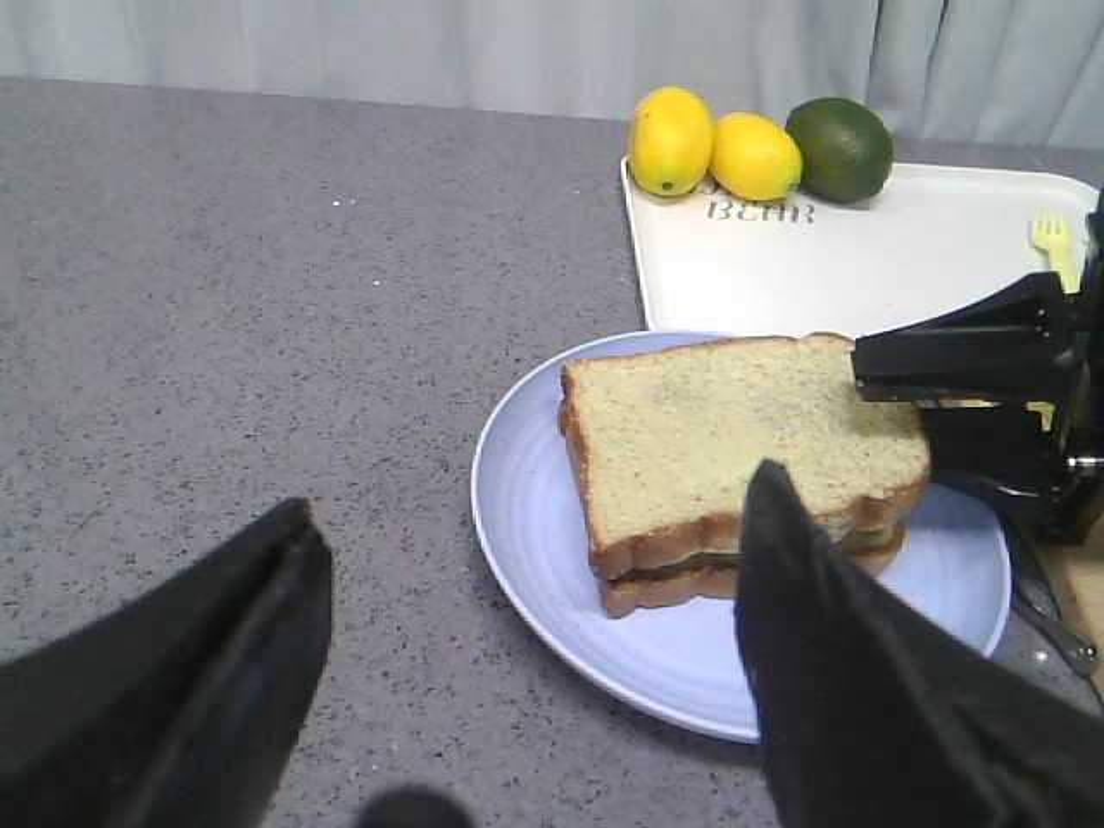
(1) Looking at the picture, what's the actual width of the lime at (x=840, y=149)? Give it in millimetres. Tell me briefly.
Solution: The breadth of the lime at (x=840, y=149) is about 62 mm.
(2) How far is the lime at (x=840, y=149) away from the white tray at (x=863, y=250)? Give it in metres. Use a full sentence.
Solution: The white tray at (x=863, y=250) lies at a distance from the lime at (x=840, y=149) of about 0.077 m.
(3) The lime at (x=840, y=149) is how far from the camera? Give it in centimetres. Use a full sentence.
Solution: The camera is separated from the lime at (x=840, y=149) by 60.4 cm.
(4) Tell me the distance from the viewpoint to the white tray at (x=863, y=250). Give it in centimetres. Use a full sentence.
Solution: From the viewpoint of this photo, the white tray at (x=863, y=250) is 58.7 cm away.
